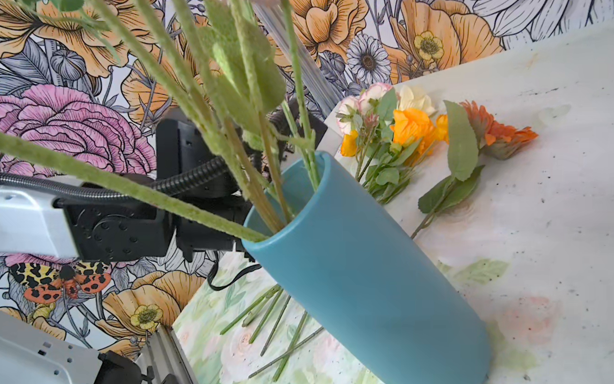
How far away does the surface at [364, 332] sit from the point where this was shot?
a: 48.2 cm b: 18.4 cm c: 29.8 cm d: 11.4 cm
b
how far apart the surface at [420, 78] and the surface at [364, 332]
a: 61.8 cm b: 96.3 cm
a
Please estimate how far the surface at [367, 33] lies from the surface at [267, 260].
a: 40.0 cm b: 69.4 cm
b
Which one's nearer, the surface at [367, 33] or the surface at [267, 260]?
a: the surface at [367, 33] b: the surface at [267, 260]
b
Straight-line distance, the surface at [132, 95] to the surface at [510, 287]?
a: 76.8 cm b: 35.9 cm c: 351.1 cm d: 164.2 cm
a
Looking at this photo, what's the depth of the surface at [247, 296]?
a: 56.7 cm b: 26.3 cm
a
